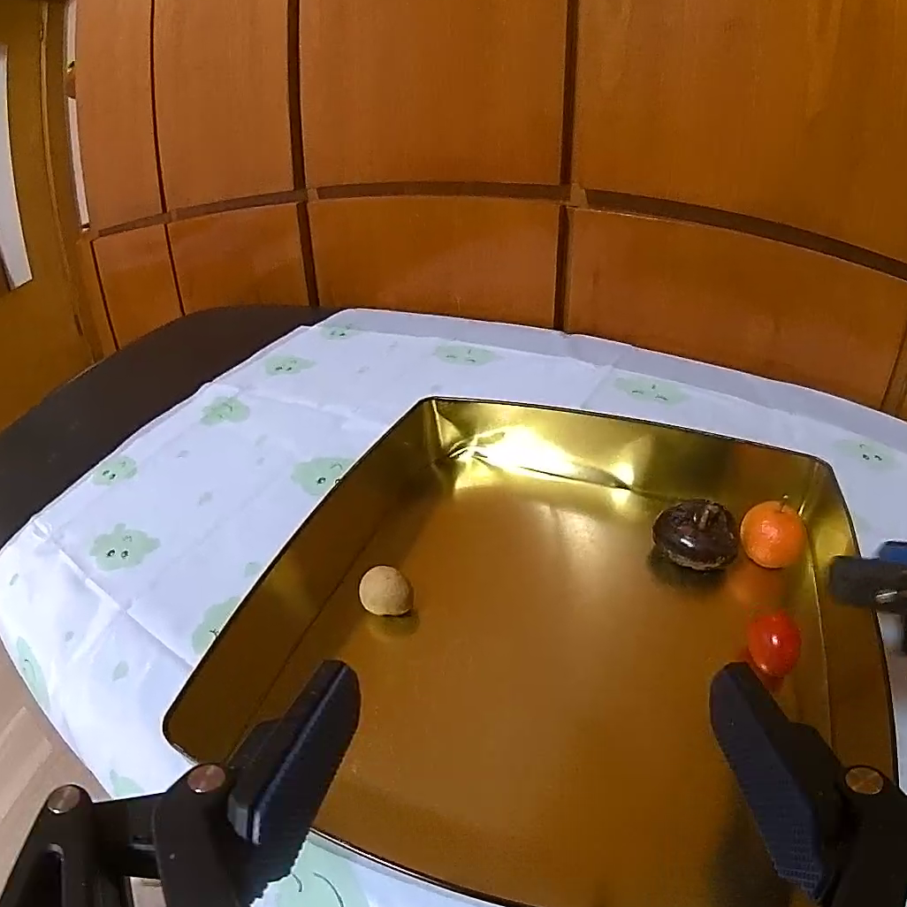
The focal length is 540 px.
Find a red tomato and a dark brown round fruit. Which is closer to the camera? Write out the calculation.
Red tomato: pixel (775, 642), depth: about 23.6 cm
Dark brown round fruit: pixel (697, 534), depth: about 28.8 cm
Depths: 23.6 < 28.8
Closer: red tomato
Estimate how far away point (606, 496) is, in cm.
35.6
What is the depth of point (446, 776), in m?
0.211
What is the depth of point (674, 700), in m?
0.243
